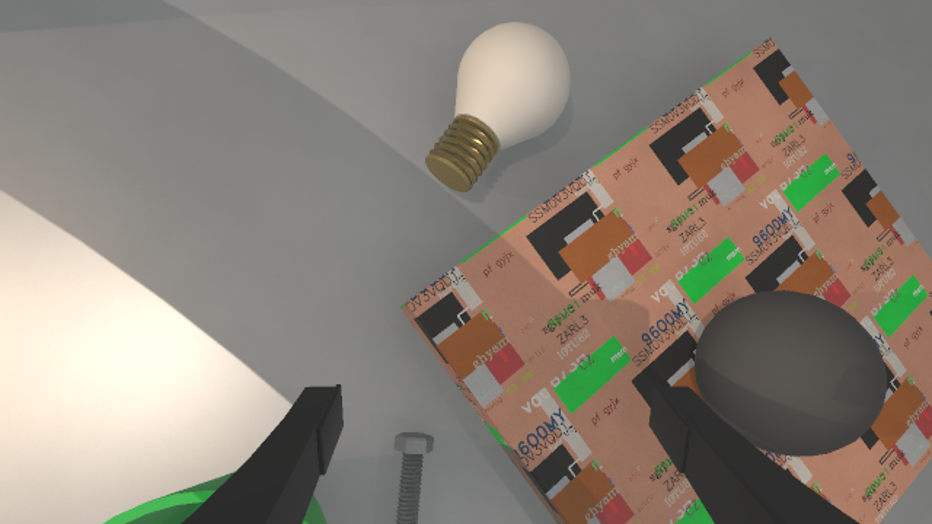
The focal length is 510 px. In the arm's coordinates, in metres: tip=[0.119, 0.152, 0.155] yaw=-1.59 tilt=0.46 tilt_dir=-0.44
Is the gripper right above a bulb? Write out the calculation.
Bulb: at (500, 99)
Spot straight below the gripper: (425, 372)
Offset right in the picture ~ 0.026 m
Offset up in the picture ~ 0.121 m
Picture right, in the arm's axes = (cos(yaw), sin(yaw)) = (cos(-1.59), sin(-1.59)) = (-0.019, -1.000)
Picture up, in the arm's axes = (-sin(yaw), cos(yaw)) = (1.000, -0.019)
Move = offset right * picture right + offset up * picture up = 0.026 * (-0.019, -1.000) + 0.121 * (1.000, -0.019) = (0.121, -0.028) m
Goal = tip + move = (0.119, 0.152) + (0.121, -0.028) = (0.240, 0.124) m
Length of the move = sqrt(0.121**2 + (-0.028)**2) = 0.124 m
Lined up (within 0.02 m)? 0.124 >= 0.02, so no
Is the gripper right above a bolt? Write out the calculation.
Bolt: at (411, 473)
Spot straight below the gripper: (425, 372)
Offset right in the picture ~ -0.007 m
Offset up in the picture ~ -0.042 m
Picture right, in the arm's axes = (cos(yaw), sin(yaw)) = (cos(-1.59), sin(-1.59)) = (-0.019, -1.000)
Picture up, in the arm's axes = (-sin(yaw), cos(yaw)) = (1.000, -0.019)
Move = offset right * picture right + offset up * picture up = -0.007 * (-0.019, -1.000) + (-0.042) * (1.000, -0.019) = (-0.042, 0.008) m
Goal = tip + move = (0.119, 0.152) + (-0.042, 0.008) = (0.077, 0.160) m
Length of the move = sqrt((-0.042)**2 + 0.008**2) = 0.043 m
Lined up (within 0.02 m)? 0.043 >= 0.02, so no
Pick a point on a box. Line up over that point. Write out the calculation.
Box: at (653, 283)
Spot straight below the gripper: (425, 372)
Offset right in the picture ~ 0.104 m
Offset up in the picture ~ 0.042 m
Picture right, in the arm's axes = (cos(yaw), sin(yaw)) = (cos(-1.59), sin(-1.59)) = (-0.019, -1.000)
Picture up, in the arm's axes = (-sin(yaw), cos(yaw)) = (1.000, -0.019)
Move = offset right * picture right + offset up * picture up = 0.104 * (-0.019, -1.000) + 0.042 * (1.000, -0.019) = (0.040, -0.105) m
Goal = tip + move = (0.119, 0.152) + (0.040, -0.105) = (0.159, 0.047) m
Length of the move = sqrt(0.040**2 + (-0.105)**2) = 0.112 m
Lined up before the move (within 0.02 m)? 0.112 >= 0.02, so no
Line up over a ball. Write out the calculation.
Ball: at (791, 373)
Spot straight below the gripper: (425, 372)
Offset right in the picture ~ 0.119 m
Offset up in the picture ~ 0.003 m
Picture right, in the arm's axes = (cos(yaw), sin(yaw)) = (cos(-1.59), sin(-1.59)) = (-0.019, -1.000)
Picture up, in the arm's axes = (-sin(yaw), cos(yaw)) = (1.000, -0.019)
Move = offset right * picture right + offset up * picture up = 0.119 * (-0.019, -1.000) + 0.003 * (1.000, -0.019) = (0.001, -0.119) m
Goal = tip + move = (0.119, 0.152) + (0.001, -0.119) = (0.120, 0.033) m
Length of the move = sqrt(0.001**2 + (-0.119)**2) = 0.119 m
Lined up before the move (within 0.02 m)? 0.119 >= 0.02, so no
